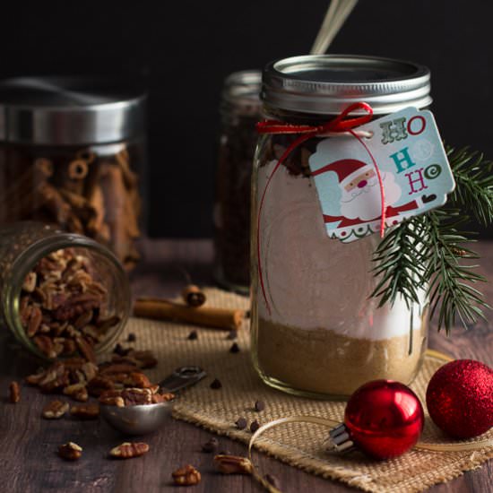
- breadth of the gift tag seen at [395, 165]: 7.2cm
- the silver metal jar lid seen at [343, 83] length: 9.0cm
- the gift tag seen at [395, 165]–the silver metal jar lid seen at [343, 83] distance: 5.1cm
